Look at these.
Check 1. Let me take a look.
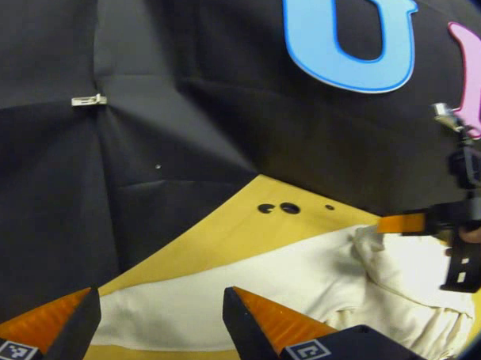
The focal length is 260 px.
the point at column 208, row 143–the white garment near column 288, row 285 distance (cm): 49
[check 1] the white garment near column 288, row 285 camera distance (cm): 37
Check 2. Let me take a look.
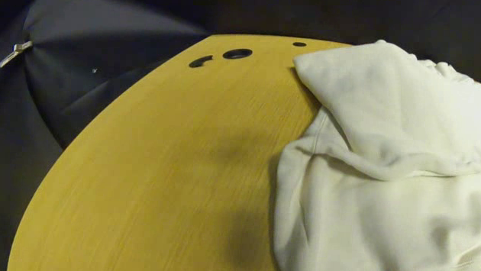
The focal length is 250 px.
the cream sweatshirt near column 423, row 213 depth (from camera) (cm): 13
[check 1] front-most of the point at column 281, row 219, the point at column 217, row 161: point at column 281, row 219
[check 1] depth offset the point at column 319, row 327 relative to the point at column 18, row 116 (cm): -26
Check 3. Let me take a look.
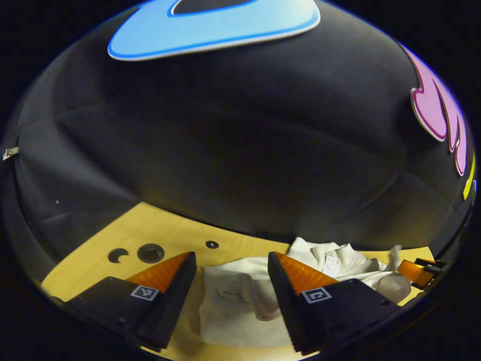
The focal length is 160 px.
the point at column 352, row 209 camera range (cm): 18
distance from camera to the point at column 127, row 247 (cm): 21
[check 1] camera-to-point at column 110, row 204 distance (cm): 65
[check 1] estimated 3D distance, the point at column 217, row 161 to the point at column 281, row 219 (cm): 28
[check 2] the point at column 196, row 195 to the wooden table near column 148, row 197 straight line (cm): 5
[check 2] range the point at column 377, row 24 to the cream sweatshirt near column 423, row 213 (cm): 40
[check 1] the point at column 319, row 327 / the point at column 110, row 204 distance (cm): 69
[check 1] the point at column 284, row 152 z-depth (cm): 67
